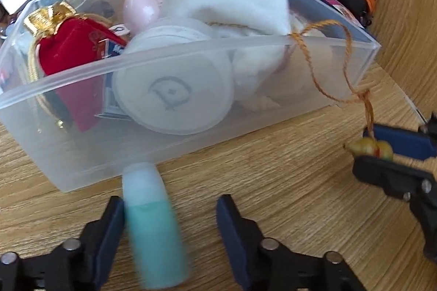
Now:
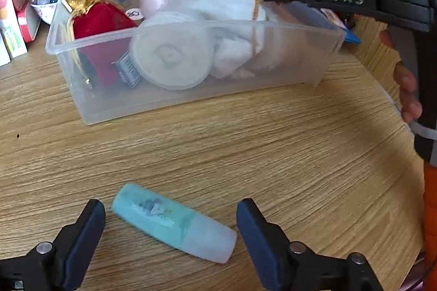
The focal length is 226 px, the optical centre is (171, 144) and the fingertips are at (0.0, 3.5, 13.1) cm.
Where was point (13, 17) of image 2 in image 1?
out of view
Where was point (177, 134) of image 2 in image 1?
[183, 206]
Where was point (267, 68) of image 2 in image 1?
[293, 94]
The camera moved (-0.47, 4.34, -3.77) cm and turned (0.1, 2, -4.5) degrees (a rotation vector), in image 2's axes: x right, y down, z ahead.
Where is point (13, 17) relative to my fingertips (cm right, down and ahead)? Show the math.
In image 1: out of view, so can't triangulate
Depth ≈ 17.8 cm
Right of the camera ≈ -18.0 cm
Down from the camera ≈ -14.4 cm
Offset = (right, down, depth) - fingertips = (-18.0, -14.4, 17.8) - (0.0, 3.5, 13.1) = (-18.0, -17.9, 4.7) cm
If I closed now, would that point be between the fingertips? no
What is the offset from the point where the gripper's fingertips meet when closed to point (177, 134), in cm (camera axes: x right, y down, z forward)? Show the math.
In image 1: (183, 206)
Lens distortion: small
Corrected for the turn = (183, 206) rotated by (-0.1, -2, 4.5) degrees = (170, 207)
Shift in y = 207 - 134 = 73 px
Pixels from centre = 207 - 144 = 63 px
Depth = (focal length × move down - pixels from centre × move ahead) / shift = (226 × 4.34 - 63 × (-3.77)) / 73 = (980.84 - (-237.51)) / 73 = 1218.35 / 73 = 16.7 cm
Right of the camera = (x - centre x) × depth / focal length = (177 - 171) × 16.7 / 226 = 0.4 cm
Down from the camera = (y - centre y) × depth / focal length = (134 - 144) × 16.7 / 226 = -0.7 cm
Offset = (right, down, depth) - fingertips = (0.4, -0.7, 16.7) - (0.0, 3.5, 13.1) = (0.4, -4.2, 3.6) cm
If I closed now, would that point be between the fingertips? no
